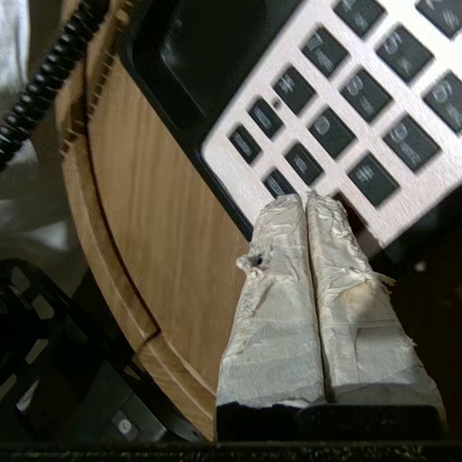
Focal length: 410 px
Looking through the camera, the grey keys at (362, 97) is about 124 millimetres away.
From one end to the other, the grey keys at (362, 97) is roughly 14 millimetres.
